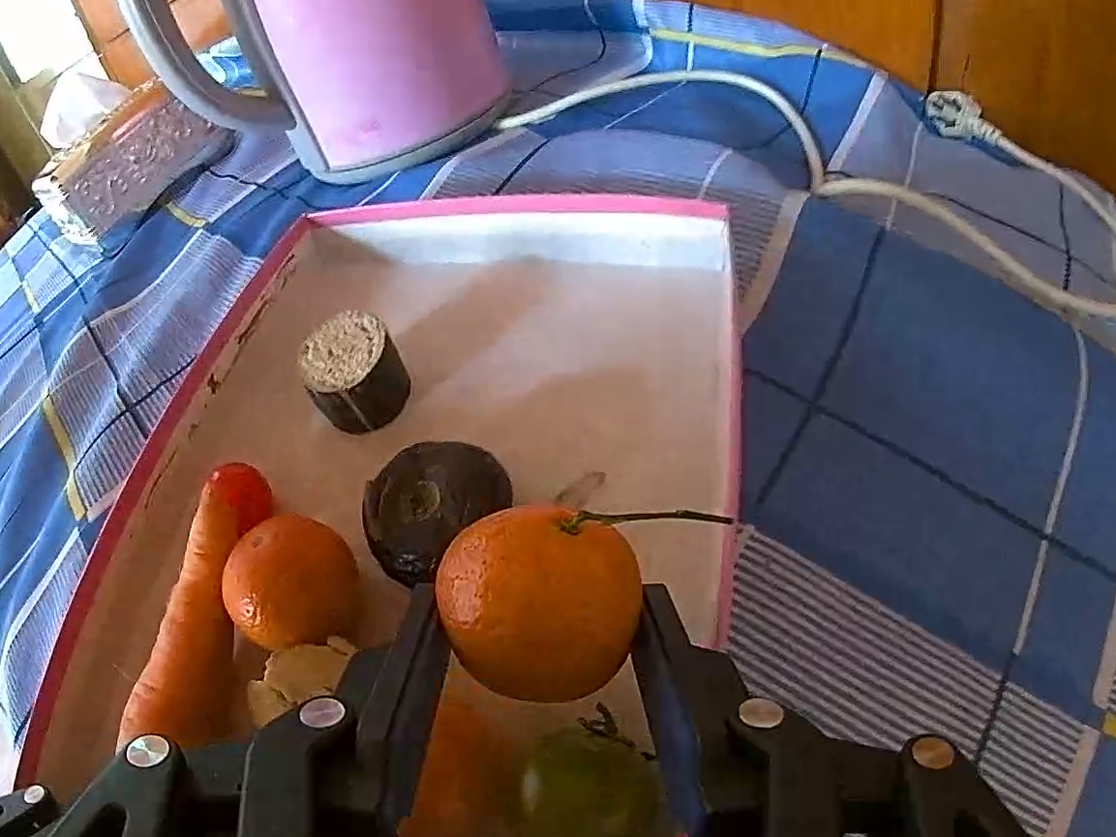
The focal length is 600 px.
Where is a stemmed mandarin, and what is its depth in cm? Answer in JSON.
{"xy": [539, 602], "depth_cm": 9.6}
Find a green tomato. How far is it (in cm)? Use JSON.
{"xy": [584, 795], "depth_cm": 10.3}
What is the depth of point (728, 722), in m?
0.075
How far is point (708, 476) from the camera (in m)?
0.168
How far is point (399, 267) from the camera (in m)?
0.249
